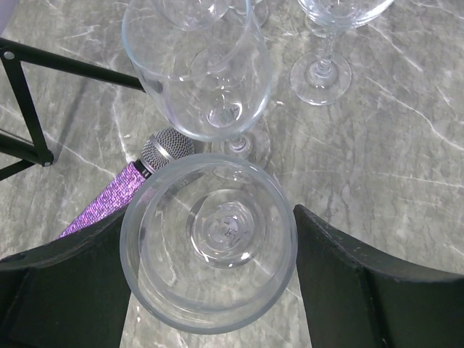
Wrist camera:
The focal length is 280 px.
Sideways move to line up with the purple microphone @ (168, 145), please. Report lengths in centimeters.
left: 5.8 centimeters
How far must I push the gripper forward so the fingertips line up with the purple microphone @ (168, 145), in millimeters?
approximately 122 millimeters
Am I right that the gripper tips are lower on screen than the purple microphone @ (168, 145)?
yes
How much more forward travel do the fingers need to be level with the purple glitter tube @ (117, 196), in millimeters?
approximately 87 millimeters
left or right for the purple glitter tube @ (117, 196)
left
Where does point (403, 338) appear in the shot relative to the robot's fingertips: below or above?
below
